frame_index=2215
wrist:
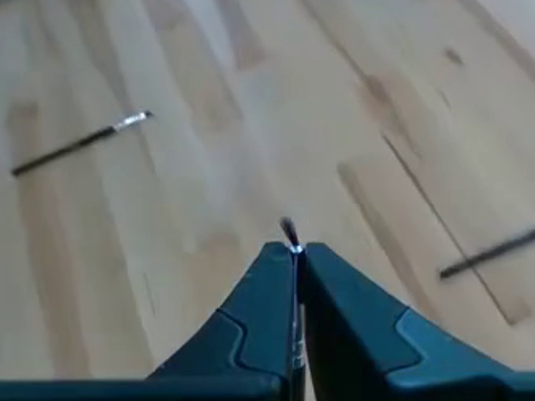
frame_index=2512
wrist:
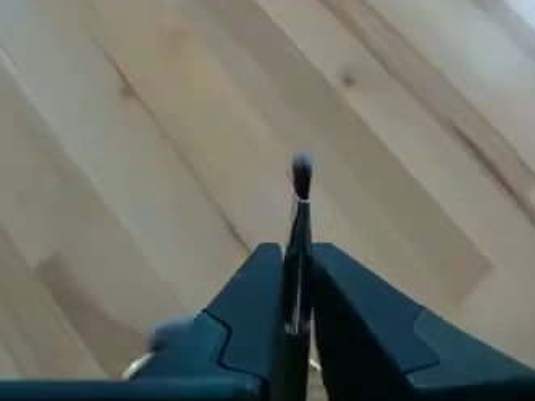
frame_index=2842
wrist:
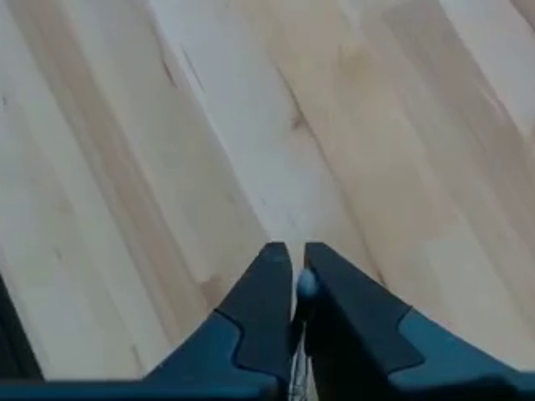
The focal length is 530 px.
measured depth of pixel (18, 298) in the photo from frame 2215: 0.417 m.
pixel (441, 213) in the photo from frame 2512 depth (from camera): 0.276 m.
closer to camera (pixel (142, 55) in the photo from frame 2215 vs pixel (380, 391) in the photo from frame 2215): Pixel (380, 391) in the photo from frame 2215.
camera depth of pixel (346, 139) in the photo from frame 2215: 0.412 m.
